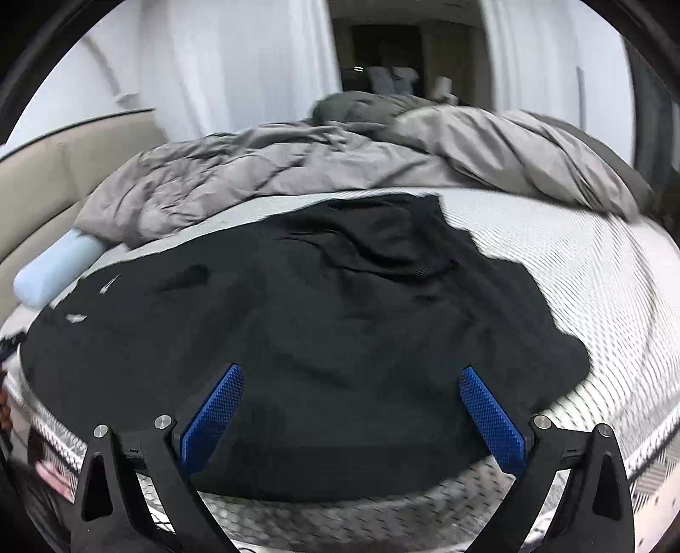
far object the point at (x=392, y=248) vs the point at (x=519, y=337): The point at (x=392, y=248)
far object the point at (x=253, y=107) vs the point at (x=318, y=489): The point at (x=253, y=107)
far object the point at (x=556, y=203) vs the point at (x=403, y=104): The point at (x=403, y=104)
